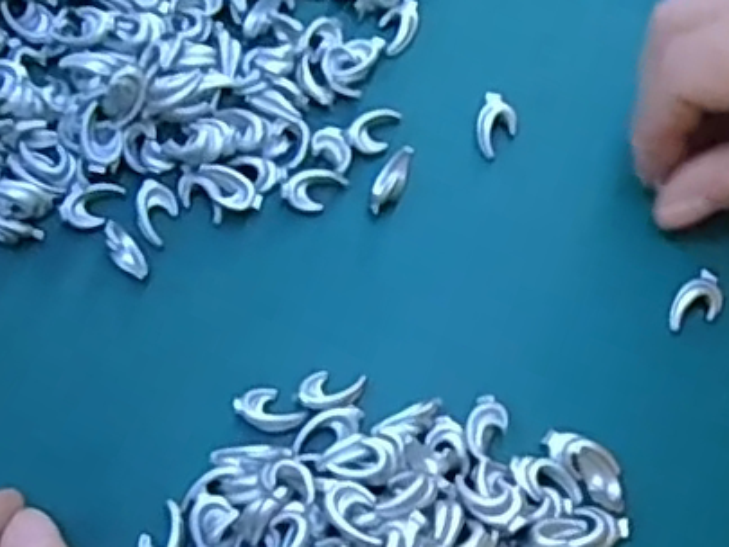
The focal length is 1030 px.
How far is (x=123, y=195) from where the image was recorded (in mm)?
312

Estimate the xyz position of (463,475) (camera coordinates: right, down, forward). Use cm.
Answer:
(2.6, 5.4, 27.6)

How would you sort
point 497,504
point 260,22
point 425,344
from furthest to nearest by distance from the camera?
point 260,22, point 425,344, point 497,504

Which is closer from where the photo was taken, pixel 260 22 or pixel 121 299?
pixel 121 299

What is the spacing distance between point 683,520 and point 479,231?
0.10m

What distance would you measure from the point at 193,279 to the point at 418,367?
0.07m

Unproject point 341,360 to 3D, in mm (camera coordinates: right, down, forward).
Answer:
(-7, 25, 296)

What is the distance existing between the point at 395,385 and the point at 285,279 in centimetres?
4.5

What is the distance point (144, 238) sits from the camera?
0.31 meters

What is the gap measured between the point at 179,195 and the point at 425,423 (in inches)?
4.00

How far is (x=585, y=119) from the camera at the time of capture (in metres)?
0.33

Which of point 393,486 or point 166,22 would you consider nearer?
point 393,486

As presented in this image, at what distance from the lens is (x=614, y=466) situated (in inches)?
11.05

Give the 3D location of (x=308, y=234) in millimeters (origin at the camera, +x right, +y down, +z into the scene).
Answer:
(-17, -12, 309)

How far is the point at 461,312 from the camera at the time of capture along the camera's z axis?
0.30 metres

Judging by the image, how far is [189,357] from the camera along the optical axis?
11.63 inches

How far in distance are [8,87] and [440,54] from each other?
0.14 m

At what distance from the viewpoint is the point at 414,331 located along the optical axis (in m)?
0.30

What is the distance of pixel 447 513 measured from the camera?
0.27 m

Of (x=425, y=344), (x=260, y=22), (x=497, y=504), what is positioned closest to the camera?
(x=497, y=504)

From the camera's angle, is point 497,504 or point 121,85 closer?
point 497,504

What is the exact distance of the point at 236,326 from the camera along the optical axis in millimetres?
300

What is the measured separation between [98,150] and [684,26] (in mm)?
172
